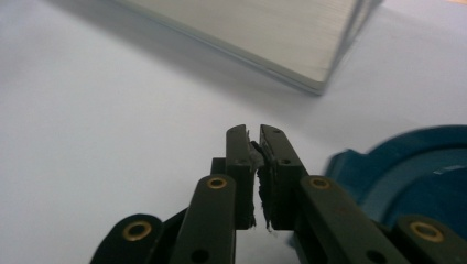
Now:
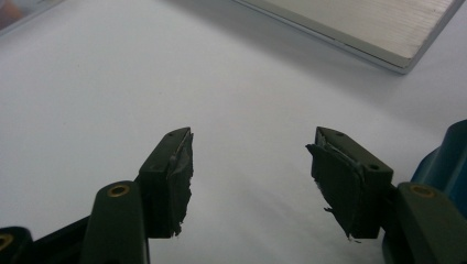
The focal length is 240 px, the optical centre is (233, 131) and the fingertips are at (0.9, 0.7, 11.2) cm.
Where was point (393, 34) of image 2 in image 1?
[308, 58]
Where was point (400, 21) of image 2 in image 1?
[313, 45]
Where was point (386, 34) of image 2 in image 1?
[301, 58]
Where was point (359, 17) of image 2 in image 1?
[279, 41]
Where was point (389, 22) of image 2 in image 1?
[304, 46]
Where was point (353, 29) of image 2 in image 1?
[272, 54]
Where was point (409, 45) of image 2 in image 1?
[320, 69]
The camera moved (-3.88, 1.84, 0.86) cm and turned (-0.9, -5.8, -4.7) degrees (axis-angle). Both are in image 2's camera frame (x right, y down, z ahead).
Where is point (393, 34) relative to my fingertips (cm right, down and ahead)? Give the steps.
Match in image 1: (308, 58)
Lens distortion: small
With the camera's turn undone = (308, 58) rotated by (0.9, 5.8, 4.7) degrees = (342, 59)
Shift in x = 342 - 393 = -51 px
Pixels from centre = 342 - 233 = 109 px
Depth = (focal length * move right - pixels from centre * move ahead) / shift = (240 * (-3.88) - 109 * 0.86) / (-51) = (-931.2 - 93.74) / (-51) = -1024.94 / (-51) = 20.1 cm
Right of the camera ≈ 13.6 cm
Down from the camera ≈ -8.2 cm
From the fingertips = (right, down, depth) - fingertips = (13.6, -8.2, 20.1) - (0.9, 0.7, 11.2) = (12.7, -8.9, 8.9) cm
If I closed now, would that point be between the fingertips? no
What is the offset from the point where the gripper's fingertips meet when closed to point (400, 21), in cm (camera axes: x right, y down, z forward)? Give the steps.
Match in image 1: (313, 45)
Lens distortion: small
With the camera's turn undone = (313, 45) rotated by (0.9, 5.8, 4.7) degrees = (349, 45)
Shift in x = 349 - 400 = -51 px
Pixels from centre = 349 - 233 = 116 px
Depth = (focal length * move right - pixels from centre * move ahead) / shift = (240 * (-3.88) - 116 * 0.86) / (-51) = (-931.2 - 99.76) / (-51) = -1030.96 / (-51) = 20.2 cm
Right of the camera ≈ 14.2 cm
Down from the camera ≈ -9.4 cm
From the fingertips = (right, down, depth) - fingertips = (14.2, -9.4, 20.2) - (0.9, 0.7, 11.2) = (13.3, -10.1, 9.0) cm
If I closed now, would that point be between the fingertips? no
